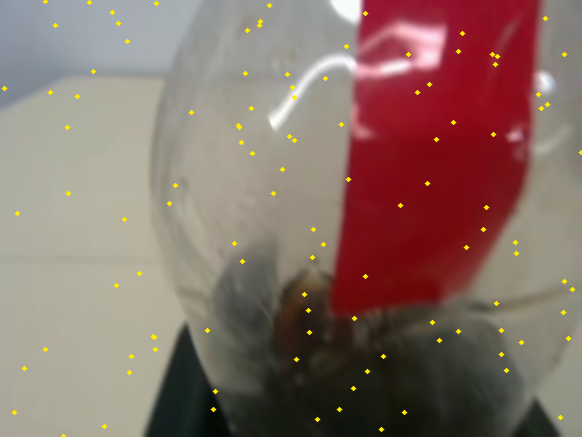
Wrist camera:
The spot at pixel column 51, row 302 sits 7.1in from the camera.
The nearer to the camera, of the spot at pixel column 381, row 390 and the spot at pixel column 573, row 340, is the spot at pixel column 381, row 390.
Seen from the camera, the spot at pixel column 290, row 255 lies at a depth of 7.5in.
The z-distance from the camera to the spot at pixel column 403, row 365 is 3.2in.
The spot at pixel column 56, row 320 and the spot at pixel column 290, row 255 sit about 4.6in from each other.
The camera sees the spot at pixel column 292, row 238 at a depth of 7.8in.
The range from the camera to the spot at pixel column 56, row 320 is 6.7in.
